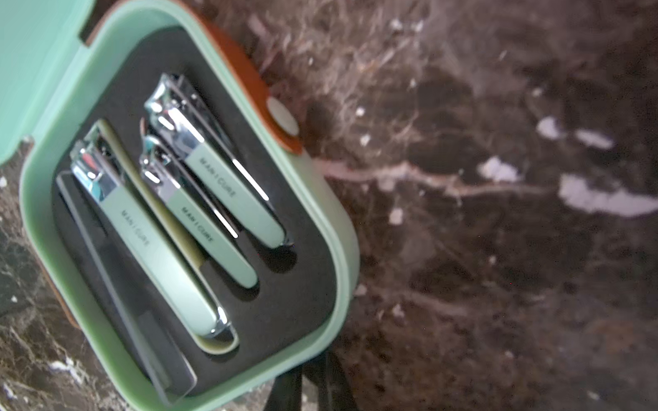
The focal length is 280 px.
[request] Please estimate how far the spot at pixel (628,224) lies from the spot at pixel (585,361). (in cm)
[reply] 3.4 cm
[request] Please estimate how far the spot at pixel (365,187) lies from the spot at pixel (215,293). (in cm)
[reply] 5.9 cm
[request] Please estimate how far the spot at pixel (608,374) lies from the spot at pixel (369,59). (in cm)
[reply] 9.8 cm
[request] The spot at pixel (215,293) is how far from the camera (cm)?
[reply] 9.2 cm
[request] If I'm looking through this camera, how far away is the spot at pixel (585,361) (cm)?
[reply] 7.8 cm
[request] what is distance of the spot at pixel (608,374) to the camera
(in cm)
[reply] 7.7 cm
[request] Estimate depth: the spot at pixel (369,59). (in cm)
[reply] 7.8 cm
